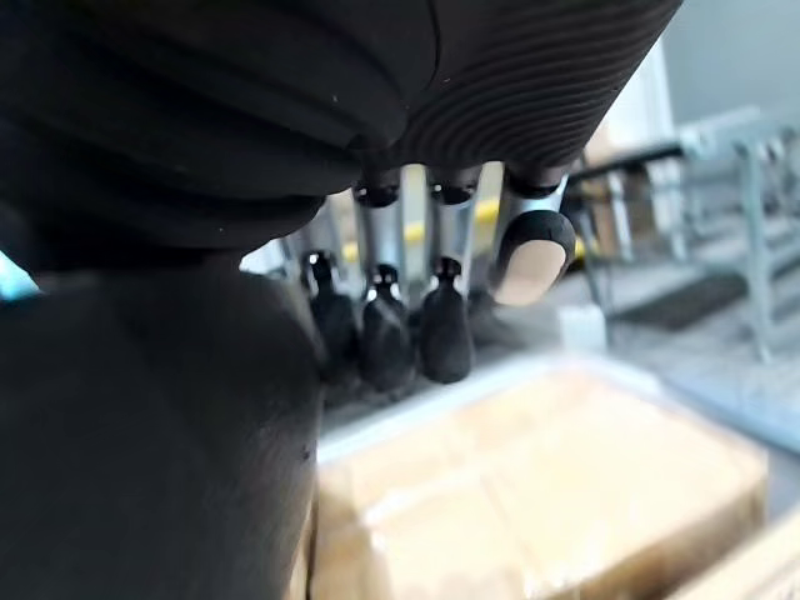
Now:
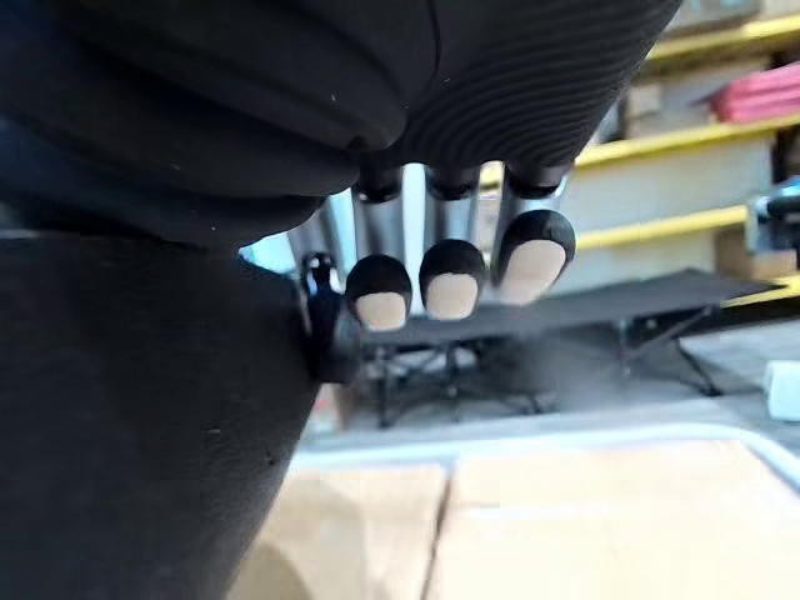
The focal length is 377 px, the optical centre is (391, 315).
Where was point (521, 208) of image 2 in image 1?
on the gripper
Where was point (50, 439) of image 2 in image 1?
on the gripper
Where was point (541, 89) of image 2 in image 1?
on the gripper
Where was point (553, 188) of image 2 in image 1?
on the gripper
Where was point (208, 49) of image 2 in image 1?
on the gripper
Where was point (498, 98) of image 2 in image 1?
on the gripper
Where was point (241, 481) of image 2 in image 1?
on the gripper
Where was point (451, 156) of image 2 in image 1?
on the gripper
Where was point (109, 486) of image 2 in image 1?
on the gripper
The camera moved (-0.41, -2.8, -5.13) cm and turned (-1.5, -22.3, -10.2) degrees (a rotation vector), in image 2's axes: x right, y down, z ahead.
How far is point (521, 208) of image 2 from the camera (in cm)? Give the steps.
In image 1: it moves with the camera, so can't triangulate
Depth ≈ 10.3 cm
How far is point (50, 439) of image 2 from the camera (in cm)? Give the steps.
In image 1: it moves with the camera, so can't triangulate
Depth ≈ 5.2 cm
